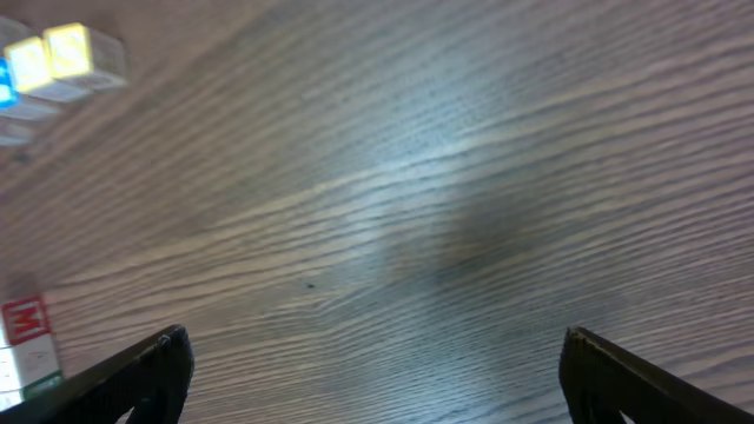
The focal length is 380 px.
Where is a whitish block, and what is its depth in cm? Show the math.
Location: (87, 53)
Edges: (84, 27), (84, 87)
Size in pixels = 87 − 27 = 60 px
True size ≈ 3.9 cm
Distance = focal length × true size ÷ size in pixels = 380 × 3.9 ÷ 60 = 24.7 cm
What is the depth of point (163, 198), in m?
0.270
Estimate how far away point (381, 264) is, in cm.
24.3
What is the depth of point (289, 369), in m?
0.260
